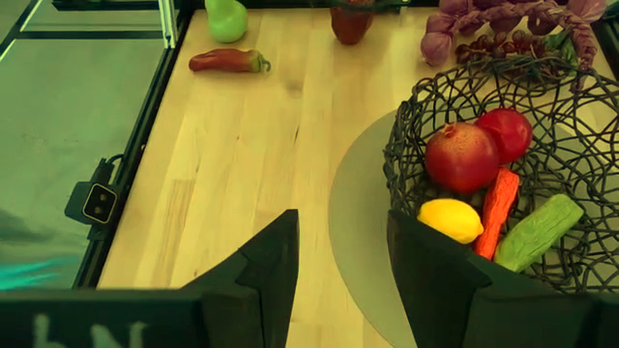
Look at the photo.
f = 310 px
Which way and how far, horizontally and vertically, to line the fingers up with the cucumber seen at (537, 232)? That's 23.2 centimeters to the right and 12.1 centimeters down.
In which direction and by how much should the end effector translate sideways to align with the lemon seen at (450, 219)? About 14.3 centimeters to the right.
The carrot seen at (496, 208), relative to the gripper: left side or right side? Confirmed: right.
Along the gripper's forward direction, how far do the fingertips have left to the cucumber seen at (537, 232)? Around 19.0 centimeters forward.
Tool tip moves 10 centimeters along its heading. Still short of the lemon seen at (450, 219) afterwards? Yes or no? yes
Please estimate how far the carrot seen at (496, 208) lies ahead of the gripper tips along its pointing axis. I'd say 22.4 centimeters.
